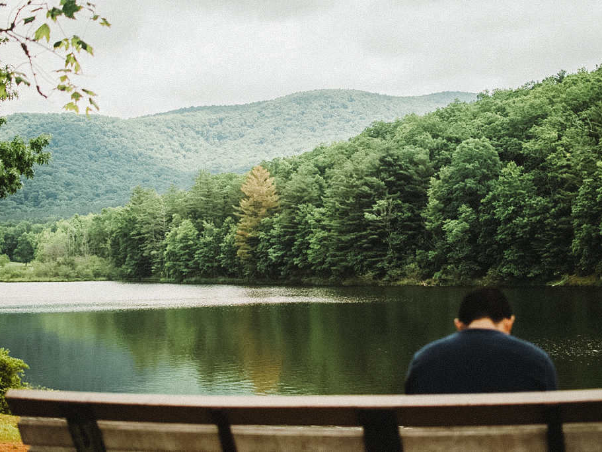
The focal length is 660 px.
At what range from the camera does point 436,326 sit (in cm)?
2569

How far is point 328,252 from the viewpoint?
2463 inches

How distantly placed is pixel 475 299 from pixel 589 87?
5056 cm

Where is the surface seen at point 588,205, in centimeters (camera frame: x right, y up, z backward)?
(1770, 126, -4046)

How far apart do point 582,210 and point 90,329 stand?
29.7 m

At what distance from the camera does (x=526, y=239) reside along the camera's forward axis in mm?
47440

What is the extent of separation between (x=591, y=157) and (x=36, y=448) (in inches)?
1762

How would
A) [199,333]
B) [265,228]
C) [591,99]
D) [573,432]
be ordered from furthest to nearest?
[265,228]
[591,99]
[199,333]
[573,432]

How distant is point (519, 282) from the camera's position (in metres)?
47.0

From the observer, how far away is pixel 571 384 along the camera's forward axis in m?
15.5

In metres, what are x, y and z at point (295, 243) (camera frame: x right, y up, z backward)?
(-0.54, -1.82, -67.32)

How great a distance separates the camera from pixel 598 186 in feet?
134

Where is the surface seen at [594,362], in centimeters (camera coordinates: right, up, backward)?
(786, -366, -1760)

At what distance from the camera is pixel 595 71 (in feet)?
179

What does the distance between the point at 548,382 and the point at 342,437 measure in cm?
112

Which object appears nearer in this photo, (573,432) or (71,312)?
(573,432)

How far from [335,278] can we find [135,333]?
35334 mm

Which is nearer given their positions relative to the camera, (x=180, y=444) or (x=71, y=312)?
(x=180, y=444)

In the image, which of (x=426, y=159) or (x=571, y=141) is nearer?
(x=571, y=141)

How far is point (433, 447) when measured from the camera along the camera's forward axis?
2.26 metres

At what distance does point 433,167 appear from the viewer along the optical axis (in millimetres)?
59015

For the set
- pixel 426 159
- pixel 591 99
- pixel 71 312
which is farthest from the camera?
pixel 426 159

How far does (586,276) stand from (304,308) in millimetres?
19004
